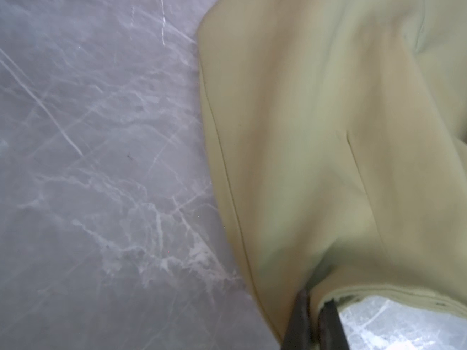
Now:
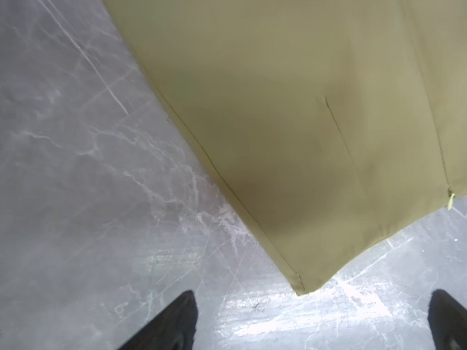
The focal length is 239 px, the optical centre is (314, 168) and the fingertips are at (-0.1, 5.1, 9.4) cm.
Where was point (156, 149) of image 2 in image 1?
[113, 189]
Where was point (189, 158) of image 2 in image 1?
[153, 194]
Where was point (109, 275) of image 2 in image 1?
out of view
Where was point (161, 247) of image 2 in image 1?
[114, 312]
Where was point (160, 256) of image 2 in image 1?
[112, 325]
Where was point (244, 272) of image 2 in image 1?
[226, 333]
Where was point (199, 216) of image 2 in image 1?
[164, 263]
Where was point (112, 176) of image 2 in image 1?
[57, 227]
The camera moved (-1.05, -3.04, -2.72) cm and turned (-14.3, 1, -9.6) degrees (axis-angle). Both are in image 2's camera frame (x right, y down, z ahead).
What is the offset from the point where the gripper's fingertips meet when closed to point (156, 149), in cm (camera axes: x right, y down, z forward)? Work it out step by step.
Match in image 1: (113, 189)
Lens distortion: small
Without the rotation = (113, 189) rotated by (14.3, -1, 9.6) degrees = (104, 93)
Parallax in y = 93 − 149 = -56 px
Pixels from centre = 93 − 168 = -75 px
Depth = (focal length × move down − pixels from centre × move ahead) / parallax = (239 × (-3.04) − (-75) × (-2.72)) / (-56) = (-726.56 − 204) / (-56) = -930.56 / (-56) = 16.6 cm
Right of the camera = (x − centre x) × depth / focal length = (156 − 314) × 16.6 / 239 = -11.0 cm
Down from the camera = (y − centre y) × depth / focal length = (149 − 168) × 16.6 / 239 = -1.3 cm
Offset = (right, down, depth) − fingertips = (-11.0, -1.3, 16.6) − (-0.1, 5.1, 9.4) = (-10.9, -6.4, 7.2) cm
Would the fingertips close on that exact spot? no
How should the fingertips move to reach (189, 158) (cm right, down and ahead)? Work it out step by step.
Match in image 1: (153, 194)
Lens distortion: small
Without the rotation = (153, 194) rotated by (14.3, -1, 9.6) degrees = (147, 106)
Parallax in y = 106 − 158 = -52 px
Pixels from centre = 106 − 168 = -62 px
Depth = (focal length × move down − pixels from centre × move ahead) / parallax = (239 × (-3.04) − (-62) × (-2.72)) / (-52) = (-726.56 − 168.64) / (-52) = -895.2 / (-52) = 17.2 cm
Right of the camera = (x − centre x) × depth / focal length = (189 − 314) × 17.2 / 239 = -9.0 cm
Down from the camera = (y − centre y) × depth / focal length = (158 − 168) × 17.2 / 239 = -0.7 cm
Offset = (right, down, depth) − fingertips = (-9.0, -0.7, 17.2) − (-0.1, 5.1, 9.4) = (-8.9, -5.8, 7.8) cm
Would the fingertips close on that exact spot? no
